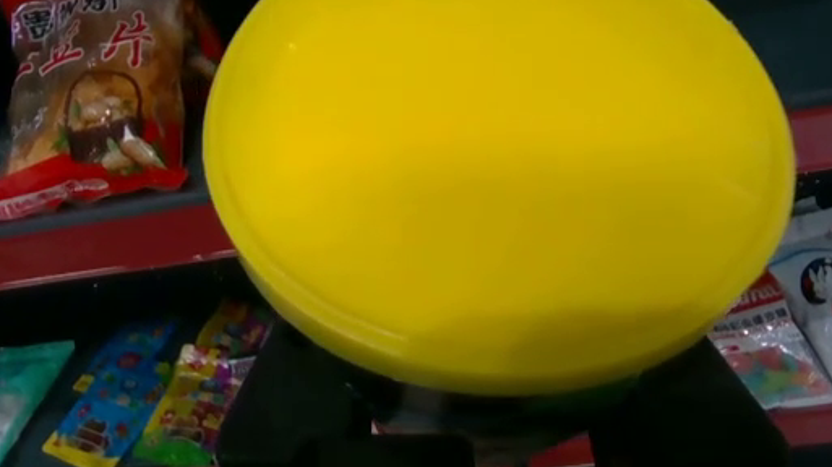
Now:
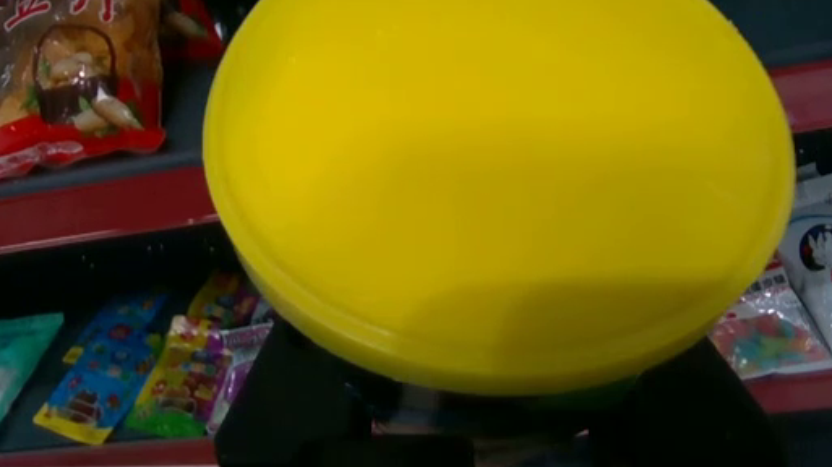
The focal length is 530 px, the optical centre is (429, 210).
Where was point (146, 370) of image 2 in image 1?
[155, 399]
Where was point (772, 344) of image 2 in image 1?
[776, 377]
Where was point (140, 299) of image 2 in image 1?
[150, 327]
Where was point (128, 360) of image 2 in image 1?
[137, 389]
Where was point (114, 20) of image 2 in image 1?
[141, 65]
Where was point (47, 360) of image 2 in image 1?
[58, 388]
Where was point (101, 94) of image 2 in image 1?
[127, 135]
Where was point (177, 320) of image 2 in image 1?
[186, 349]
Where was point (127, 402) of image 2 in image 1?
[135, 431]
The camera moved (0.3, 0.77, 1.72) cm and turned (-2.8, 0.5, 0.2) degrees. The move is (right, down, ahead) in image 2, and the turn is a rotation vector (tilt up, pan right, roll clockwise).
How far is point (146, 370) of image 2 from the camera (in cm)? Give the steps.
Same point in image 1: (155, 399)
Lens distortion: small
Corrected for the turn = (155, 399) rotated by (2.8, -0.5, -0.2) degrees = (154, 372)
Disparity in x = 154 - 146 = 8 px, too small to triangulate
Depth by eye: about 74.0 cm
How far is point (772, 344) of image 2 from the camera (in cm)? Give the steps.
Same point in image 1: (776, 377)
Lens distortion: small
Corrected for the turn = (776, 377) rotated by (2.8, -0.5, -0.2) degrees = (765, 347)
Disparity in x = 765 - 772 = -7 px, too small to triangulate
Depth by eye: about 59.6 cm
